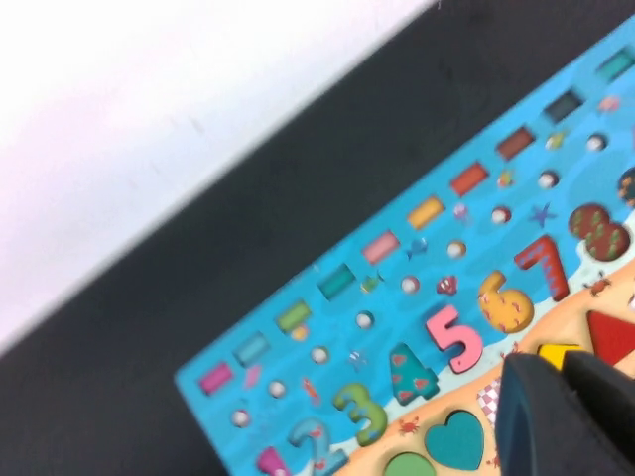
Along the camera's viewing axis, the spot at [351, 281] is 0.440 meters out.
The range from the camera to the spot at [62, 411] is 0.470 meters.
Relative to the camera, the spot at [381, 268] sits at a depth of 0.437 meters.
